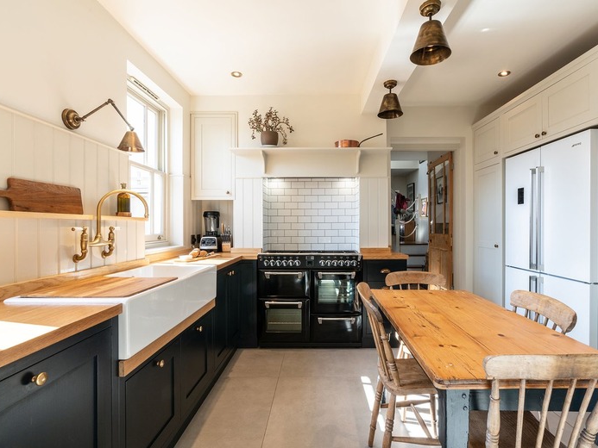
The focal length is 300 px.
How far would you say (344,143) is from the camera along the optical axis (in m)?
3.15

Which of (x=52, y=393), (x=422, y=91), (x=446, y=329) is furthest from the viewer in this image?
(x=422, y=91)

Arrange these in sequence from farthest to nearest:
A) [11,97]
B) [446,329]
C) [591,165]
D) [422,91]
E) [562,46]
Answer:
[422,91] → [562,46] → [591,165] → [11,97] → [446,329]

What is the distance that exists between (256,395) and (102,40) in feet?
8.84

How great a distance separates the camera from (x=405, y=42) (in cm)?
197

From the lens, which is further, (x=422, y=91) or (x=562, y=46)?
(x=422, y=91)

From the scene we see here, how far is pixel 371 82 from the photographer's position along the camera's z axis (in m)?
2.68

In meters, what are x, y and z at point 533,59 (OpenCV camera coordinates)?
(2.08, -1.45, 2.53)

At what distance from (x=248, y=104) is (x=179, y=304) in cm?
252

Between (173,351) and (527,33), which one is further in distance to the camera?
(527,33)

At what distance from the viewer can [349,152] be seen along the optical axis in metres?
3.30

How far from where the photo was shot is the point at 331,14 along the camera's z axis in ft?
6.83

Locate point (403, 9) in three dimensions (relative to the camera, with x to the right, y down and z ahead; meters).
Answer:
(0.61, -1.25, 1.70)

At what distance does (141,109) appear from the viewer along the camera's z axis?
2912 mm

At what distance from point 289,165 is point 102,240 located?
1993mm

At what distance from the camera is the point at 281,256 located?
117 inches

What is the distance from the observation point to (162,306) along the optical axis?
4.80 feet

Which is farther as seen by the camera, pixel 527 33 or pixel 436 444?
pixel 527 33

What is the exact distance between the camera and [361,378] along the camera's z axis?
2.38 meters

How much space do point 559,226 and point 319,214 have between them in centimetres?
220

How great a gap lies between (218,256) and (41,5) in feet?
6.85

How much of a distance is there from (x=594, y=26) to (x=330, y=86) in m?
2.14

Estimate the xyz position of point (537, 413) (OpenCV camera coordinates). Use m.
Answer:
(1.76, 1.40, 2.11)
